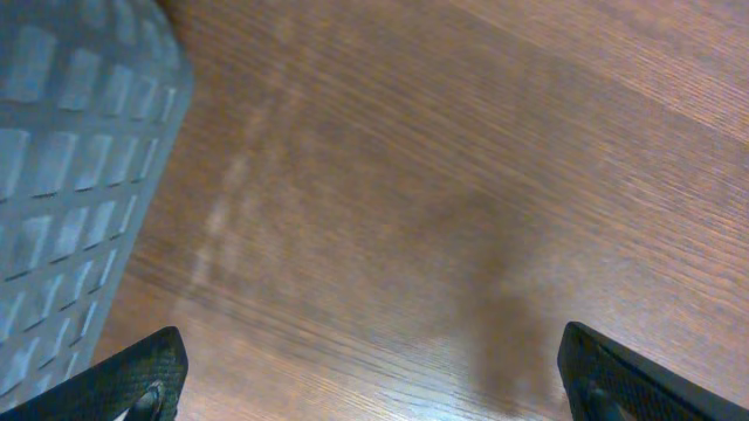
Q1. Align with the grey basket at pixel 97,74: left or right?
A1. left

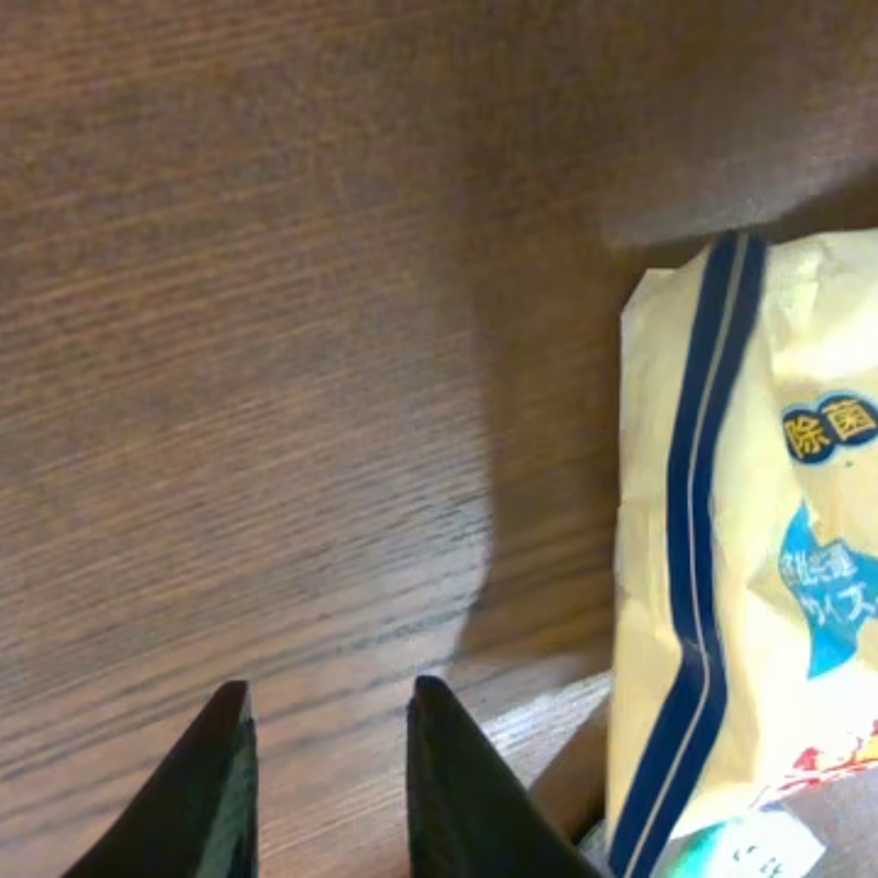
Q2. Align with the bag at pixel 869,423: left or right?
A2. right

